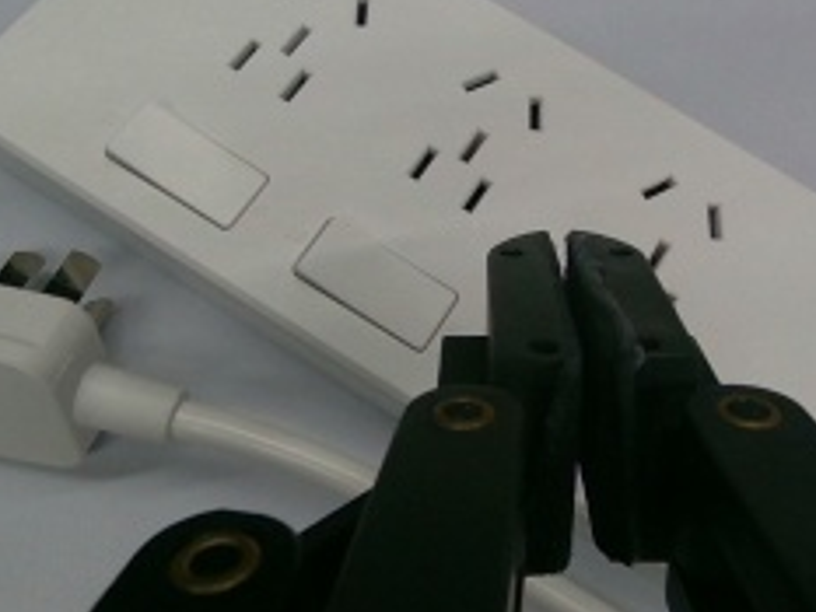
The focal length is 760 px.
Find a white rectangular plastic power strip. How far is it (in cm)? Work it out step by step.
Location: (292, 106)
Endpoints: (390, 408), (594, 65)
Size in pixels = sqrt((594 - 390)^2 + (408 - 65)^2) = 399 px
Actual size: about 8.5 cm
Depth = focal length * actual size / size in pixels = 760 * 8.5 / 399 = 16.2 cm
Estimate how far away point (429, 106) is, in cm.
15.8
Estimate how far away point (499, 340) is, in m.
0.08
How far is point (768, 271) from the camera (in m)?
0.15
